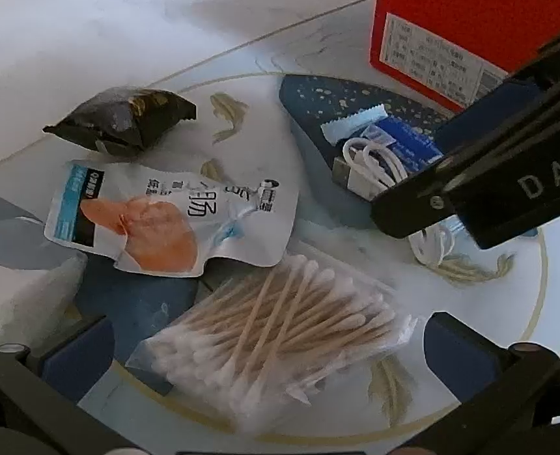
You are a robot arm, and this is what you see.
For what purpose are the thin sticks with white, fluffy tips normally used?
Cleaning small areas or applying substances
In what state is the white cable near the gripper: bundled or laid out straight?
The white cable is looped into a bundle.
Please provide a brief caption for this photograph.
Gripper above assorted small items on a patterned surface
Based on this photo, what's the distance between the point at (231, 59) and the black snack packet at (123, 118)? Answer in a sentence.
The distance separating the point at (231, 59) and the black snack packet at (123, 118) is roughly 14 cm.
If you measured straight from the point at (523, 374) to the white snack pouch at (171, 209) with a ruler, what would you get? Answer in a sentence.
From the point at (523, 374) to the white snack pouch at (171, 209) it is 16 cm.
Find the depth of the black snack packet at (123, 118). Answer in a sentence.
In this image, the depth of the black snack packet at (123, 118) is roughly 23 cm.
